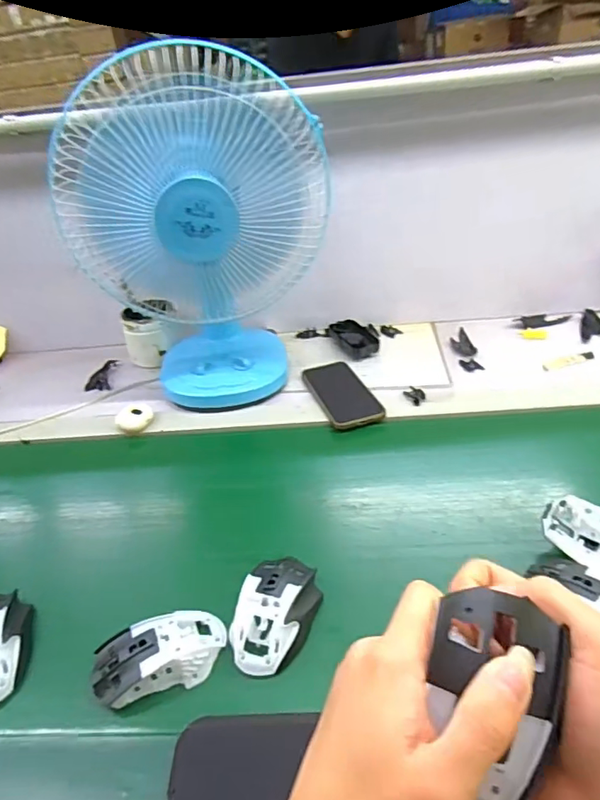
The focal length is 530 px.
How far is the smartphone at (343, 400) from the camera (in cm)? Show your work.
Edges: (323, 365), (363, 426)
True span parallel to the image plane ≈ 10.8 cm
Span in the image = √((363 - 323)² + (426 - 365)²) = 73 px
Depth = focal length × true span / span in the image = 530 × 10.8 / 73 = 78.4 cm
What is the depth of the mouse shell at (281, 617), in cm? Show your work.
Edges: (297, 559), (248, 676)
True span parallel to the image plane ≈ 11.6 cm
Span in the image = √((297 - 248)² + (676 - 559)²) = 127 px
Depth = focal length × true span / span in the image = 530 × 11.6 / 127 = 48.4 cm
